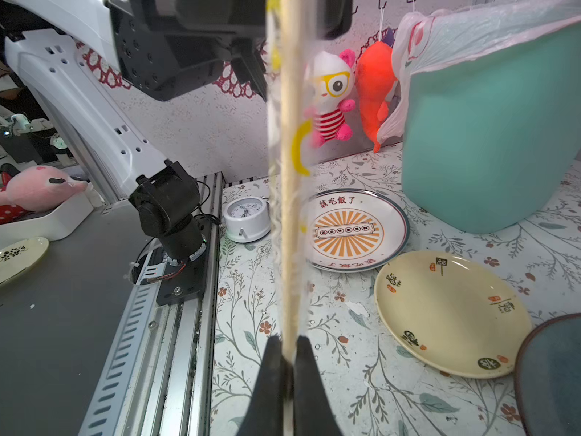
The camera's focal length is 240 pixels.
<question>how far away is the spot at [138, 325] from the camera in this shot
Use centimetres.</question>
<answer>35 centimetres.</answer>
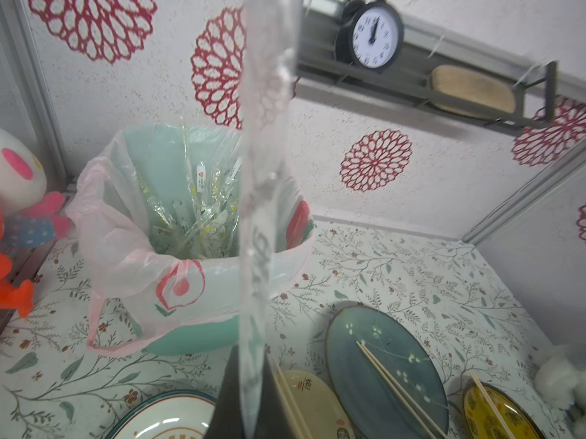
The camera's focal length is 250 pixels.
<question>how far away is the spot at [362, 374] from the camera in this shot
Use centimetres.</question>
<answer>44 centimetres.</answer>
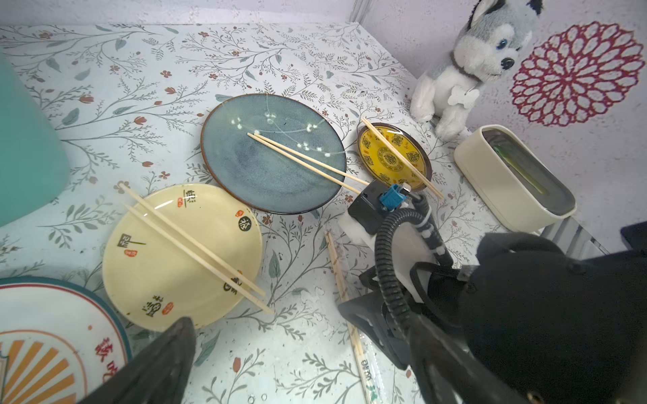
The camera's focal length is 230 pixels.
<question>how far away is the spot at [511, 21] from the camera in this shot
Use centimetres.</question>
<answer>37 centimetres.</answer>
